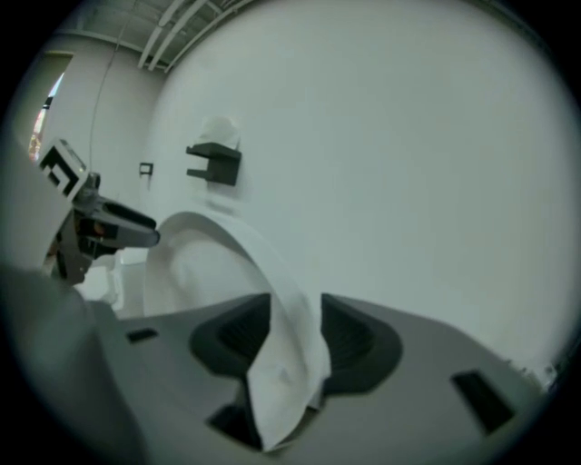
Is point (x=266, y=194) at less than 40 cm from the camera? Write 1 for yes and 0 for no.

1

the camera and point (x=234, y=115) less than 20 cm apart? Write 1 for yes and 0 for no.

0

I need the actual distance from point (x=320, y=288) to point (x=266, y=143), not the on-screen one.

approx. 37.5 cm

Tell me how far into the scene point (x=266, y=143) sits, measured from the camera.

approx. 30.9 cm

